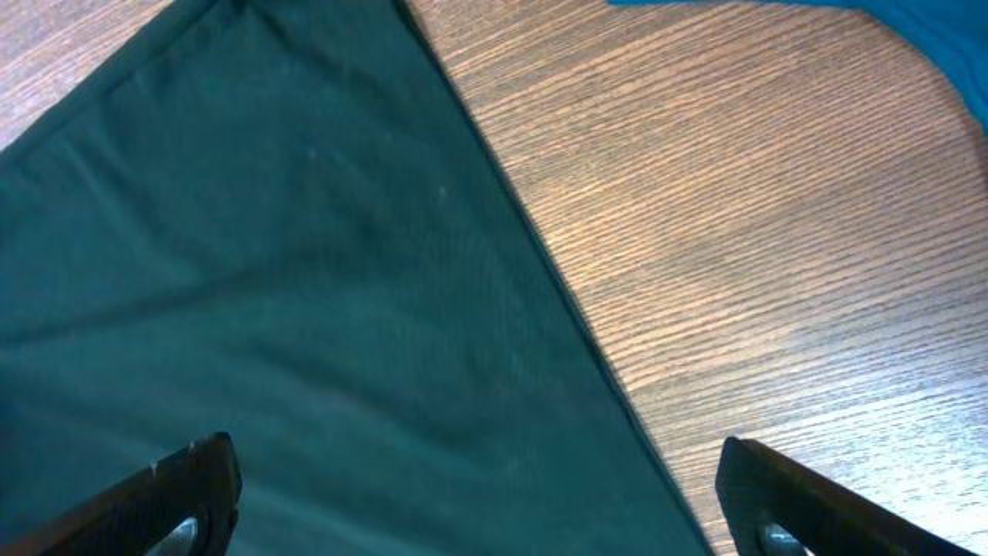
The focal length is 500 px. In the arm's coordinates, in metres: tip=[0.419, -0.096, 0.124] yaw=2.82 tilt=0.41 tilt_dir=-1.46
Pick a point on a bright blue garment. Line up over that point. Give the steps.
Bright blue garment: at (948, 45)
Going straight down, the gripper lands at: (542, 336)
Error right in the picture ≈ 0.147 m
Error up in the picture ≈ 0.115 m
Picture right, in the arm's axes = (cos(yaw), sin(yaw)) = (cos(2.82), sin(2.82)) = (-0.949, 0.316)
Picture up, in the arm's axes = (-sin(yaw), cos(yaw)) = (-0.316, -0.949)
Move = error right · picture right + error up · picture up = 0.147 · (-0.949, 0.316) + 0.115 · (-0.316, -0.949) = (-0.176, -0.063) m
Target = tip + move = (0.419, -0.096) + (-0.176, -0.063) = (0.243, -0.159) m
Length of the move = √((-0.176)² + (-0.063)²) = 0.187 m
Already lined up (within 0.02 m)? 0.187 ≥ 0.02, so no
